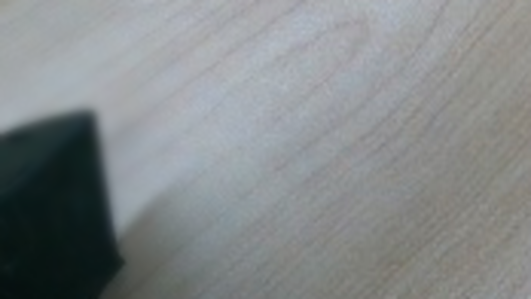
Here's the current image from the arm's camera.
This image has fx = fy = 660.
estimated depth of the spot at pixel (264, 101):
4 inches
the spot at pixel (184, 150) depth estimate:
4 inches
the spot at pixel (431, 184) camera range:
4 inches
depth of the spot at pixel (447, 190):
4 inches
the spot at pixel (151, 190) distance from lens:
4 inches
